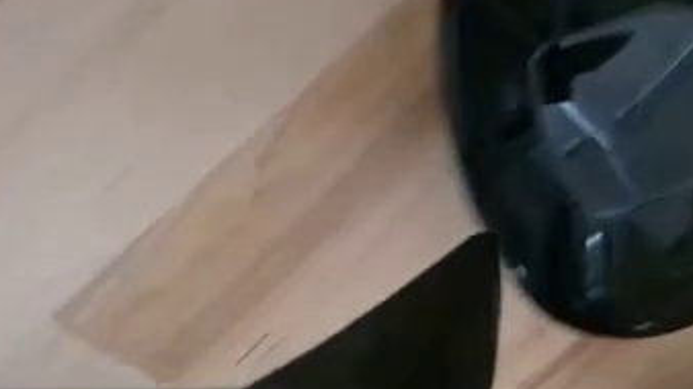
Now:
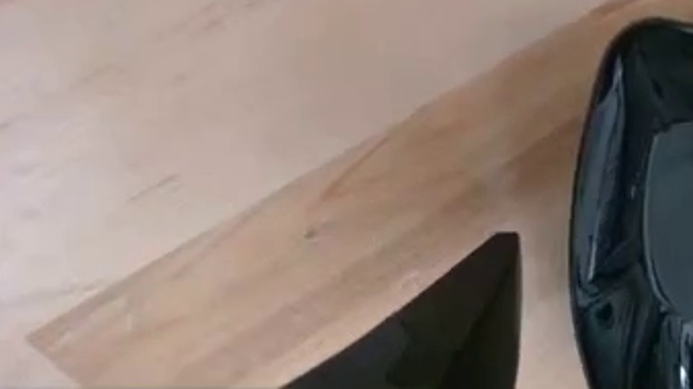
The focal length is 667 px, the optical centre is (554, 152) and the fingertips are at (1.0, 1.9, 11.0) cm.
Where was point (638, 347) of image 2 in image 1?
[549, 230]
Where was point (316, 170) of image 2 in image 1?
[246, 142]
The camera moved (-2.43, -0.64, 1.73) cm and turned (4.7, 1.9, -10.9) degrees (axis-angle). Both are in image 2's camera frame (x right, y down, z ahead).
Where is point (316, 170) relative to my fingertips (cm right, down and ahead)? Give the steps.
Match in image 1: (246, 142)
Lens distortion: small
With the camera's turn undone = (246, 142) rotated by (-4.7, -1.9, 10.9) degrees = (222, 136)
Parallax in x = 222 − 316 = -94 px
Pixels from centre = 222 − 554 = -332 px
Depth = (focal length × move right − pixels from centre × move ahead) ÷ parallax = (667 × (-2.43) − (-332) × 1.73) ÷ (-94) = (-1620.81 − (-574.36)) ÷ (-94) = -1046.45 ÷ (-94) = 11.1 cm
Right of the camera = (x − centre x) × depth ÷ focal length = (316 − 554) × 11.1 ÷ 667 = -4.0 cm
Down from the camera = (y − centre y) × depth ÷ focal length = (170 − 152) × 11.1 ÷ 667 = 0.3 cm
Offset = (right, down, depth) − fingertips = (-4.0, 0.3, 11.1) − (1.0, 1.9, 11.0) = (-5.0, -1.6, 0.1) cm
Is that point where the fingertips would close? no
